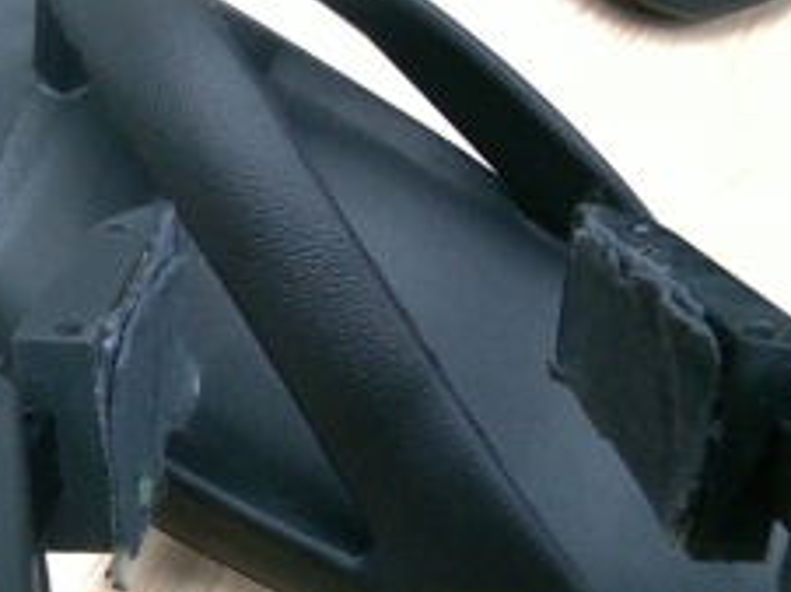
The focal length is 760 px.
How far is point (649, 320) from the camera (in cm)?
8.5
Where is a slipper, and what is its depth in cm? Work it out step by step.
Pixel: (22, 89)
Opposite edges: (168, 532), (477, 48)
Size in the image = sqrt((477 - 168)**2 + (532 - 48)**2) = 574 px
True size ~ 11.8 cm
Distance from the camera = focal length * true size / size in the image = 760 * 11.8 / 574 = 15.6 cm
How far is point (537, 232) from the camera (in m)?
0.181
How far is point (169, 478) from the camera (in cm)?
12.5
